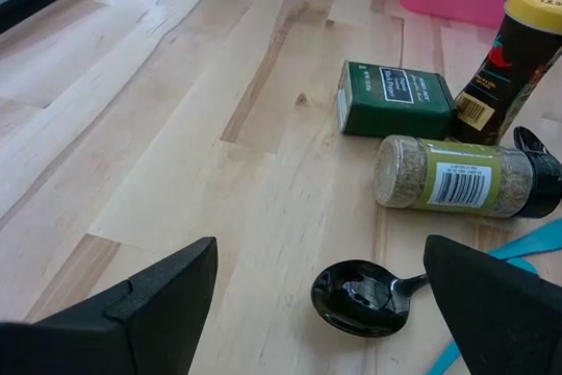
Along where the gripper points, the separation between its tips and the green box at <392, 96> is 16.0 cm.
In the camera picture, the vertical way to aim at the yellow-lidded jar at <522, 63> is up.
Seen from the wrist camera, the herb jar at <455, 180> is offset from the fingertips by 8.4 cm to the right.
Pointing the TCP at the green box at <392, 96> means moving it in the image up.
Looking down the gripper's axis, the fingertips are behind the black spoon at <361, 300> by 3.4 cm.
The lateral move that lines the hand up with the green box at <392, 96> is 6.4 cm to the right.
